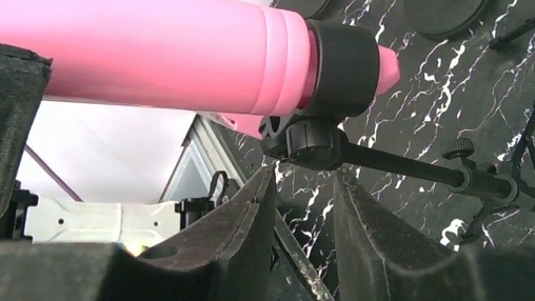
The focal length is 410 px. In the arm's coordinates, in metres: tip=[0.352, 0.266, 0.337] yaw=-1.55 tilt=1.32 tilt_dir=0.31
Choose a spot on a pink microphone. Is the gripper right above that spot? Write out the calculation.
Pink microphone: at (125, 43)
Going straight down, the gripper lands at: (303, 175)
Error right in the image ≈ 0.019 m, ignoring height (the point only appears left of the landing spot because of the viewpoint)
Error up in the image ≈ 0.018 m
Image right, in the arm's axes = (cos(yaw), sin(yaw)) = (cos(-1.55), sin(-1.55)) = (0.021, -1.000)
Image up, in the arm's axes = (-sin(yaw), cos(yaw)) = (1.000, 0.021)
Move = error right × image right + error up × image up = 0.019 × (0.021, -1.000) + 0.018 × (1.000, 0.021) = (0.018, -0.019) m
New position = tip + move = (0.352, 0.266) + (0.018, -0.019) = (0.370, 0.247) m
Distance to move = √(0.018² + (-0.019)²) = 0.026 m
Lined up (within 0.02 m)? 0.026 ≥ 0.02, so no
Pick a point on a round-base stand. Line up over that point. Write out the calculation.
Round-base stand: at (447, 16)
Going straight down, the gripper lands at: (303, 175)
Error right in the image ≈ -0.083 m, ignoring height (the point only appears right of the landing spot because of the viewpoint)
Error up in the image ≈ 0.236 m
Image right, in the arm's axes = (cos(yaw), sin(yaw)) = (cos(-1.55), sin(-1.55)) = (0.021, -1.000)
Image up, in the arm's axes = (-sin(yaw), cos(yaw)) = (1.000, 0.021)
Move = error right × image right + error up × image up = -0.083 × (0.021, -1.000) + 0.236 × (1.000, 0.021) = (0.234, 0.088) m
New position = tip + move = (0.352, 0.266) + (0.234, 0.088) = (0.586, 0.354) m
Distance to move = √(0.234² + 0.088²) = 0.250 m
Lined up before the move (within 0.02 m)? 0.250 ≥ 0.02, so no
